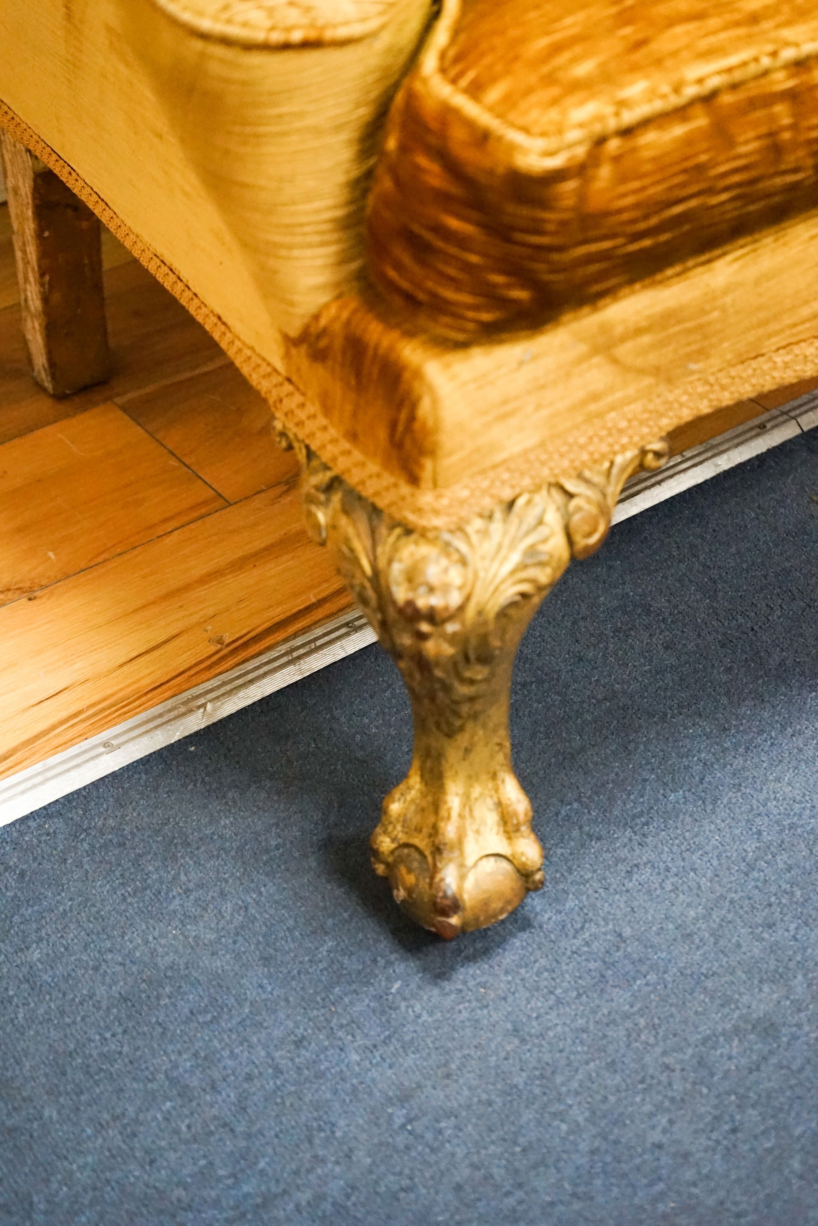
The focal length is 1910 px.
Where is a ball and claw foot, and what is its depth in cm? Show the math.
Pixel: (459, 674)
Endpoints: (448, 939), (473, 516)
Apparent size = sqrt((473 - 448)^2 + (939 - 516)^2) = 424 px
Real size: about 24.0 cm
Distance = focal length * real size / apparent size = 1910 * 24.0 / 424 = 108.1 cm
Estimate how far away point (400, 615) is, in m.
1.048
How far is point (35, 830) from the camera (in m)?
1.261
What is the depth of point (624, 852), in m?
1.235
